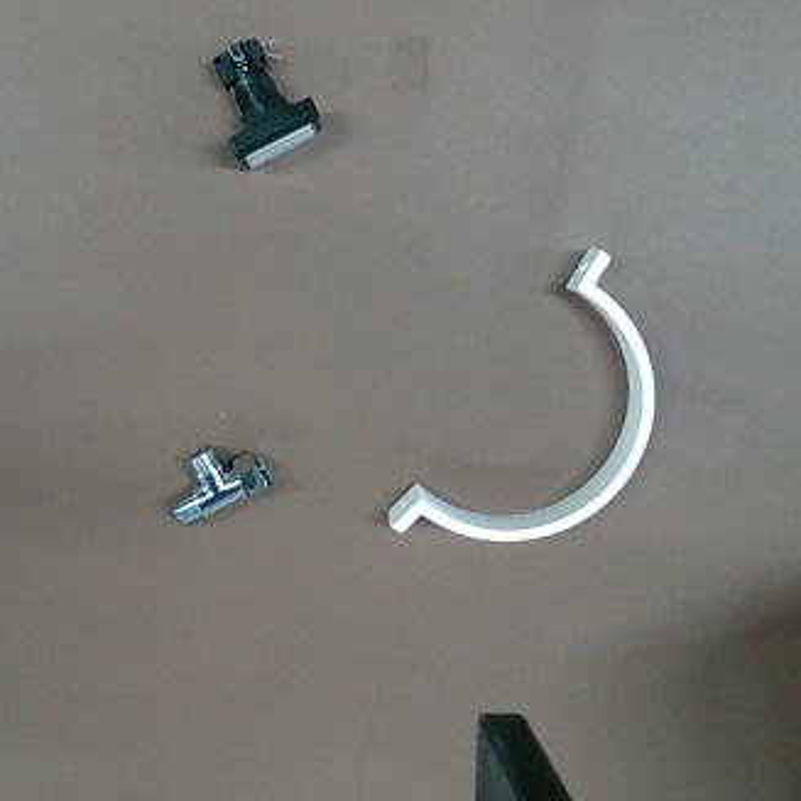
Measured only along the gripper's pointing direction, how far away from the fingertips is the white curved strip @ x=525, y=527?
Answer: 15.1 inches.
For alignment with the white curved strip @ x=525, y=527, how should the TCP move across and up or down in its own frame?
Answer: Right: 6.4 inches, down: 2.2 inches.
